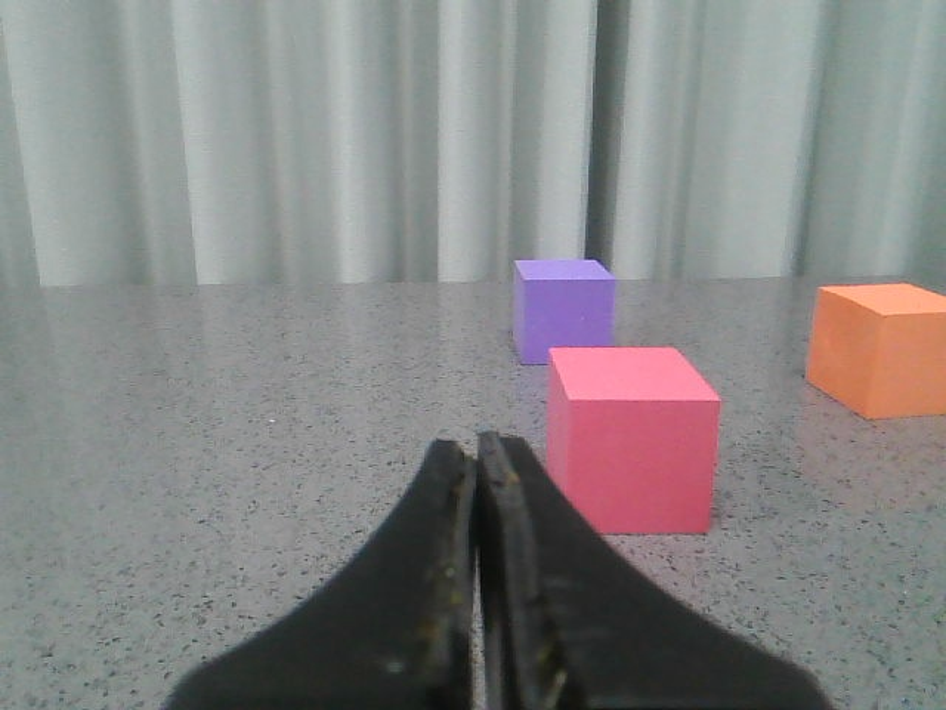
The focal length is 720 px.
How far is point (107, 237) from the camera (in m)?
0.697
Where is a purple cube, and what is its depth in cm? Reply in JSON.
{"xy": [563, 306], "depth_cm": 48.2}
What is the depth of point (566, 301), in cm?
48.1
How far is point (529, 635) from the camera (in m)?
0.073
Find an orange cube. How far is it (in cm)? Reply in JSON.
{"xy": [878, 333], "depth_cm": 40.0}
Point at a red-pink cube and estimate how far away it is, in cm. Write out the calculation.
Location: (631, 443)
Opposite edges: (634, 348), (634, 531)
Span in pixels = 531 - 348 = 183 px
Real span ≈ 8.1 cm
Distance = focal length · real span / span in pixels = 720 · 8.1 / 183 = 31.9 cm
